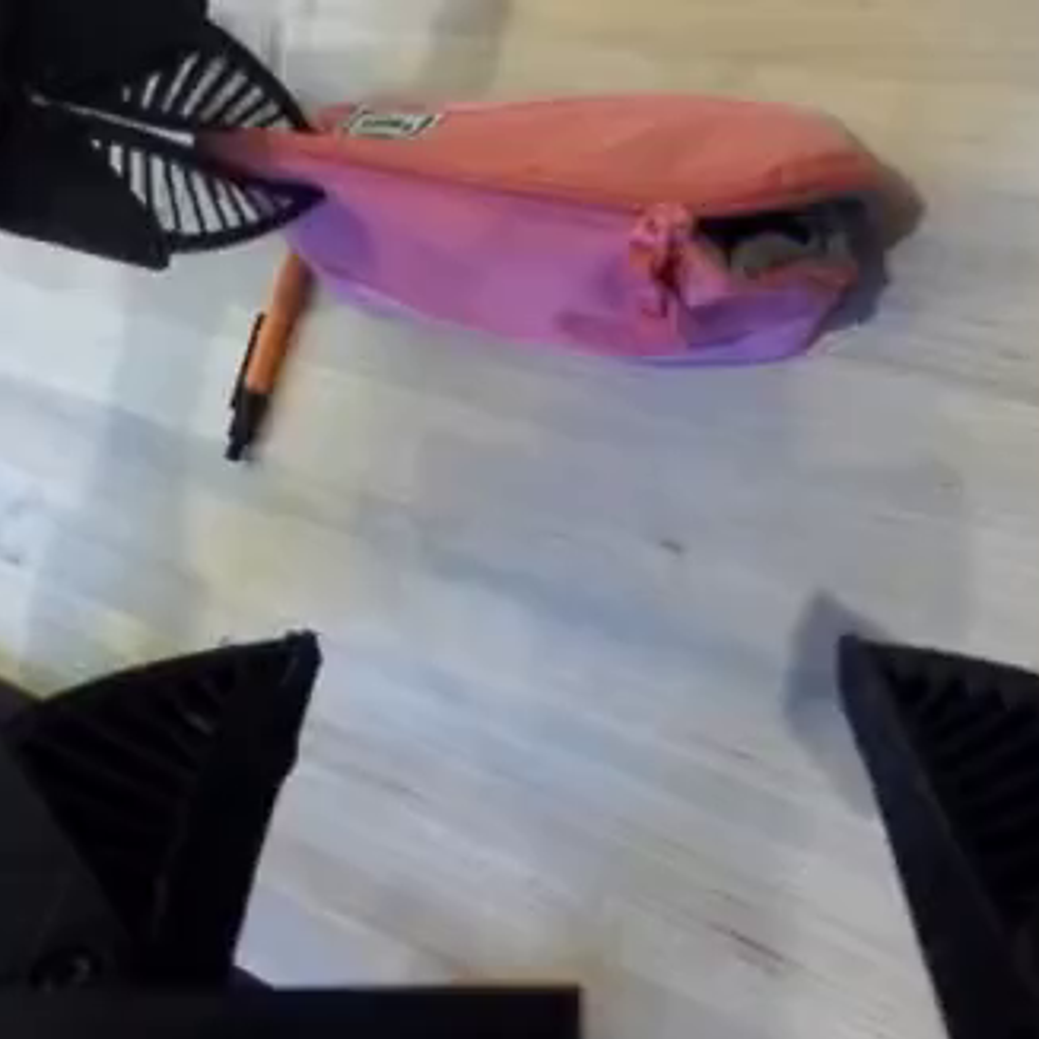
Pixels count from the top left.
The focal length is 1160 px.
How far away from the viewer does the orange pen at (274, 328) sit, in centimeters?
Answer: 48.7
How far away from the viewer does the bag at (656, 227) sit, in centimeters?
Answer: 31.6
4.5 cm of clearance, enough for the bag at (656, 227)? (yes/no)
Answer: no
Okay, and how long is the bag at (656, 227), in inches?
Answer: 8.3
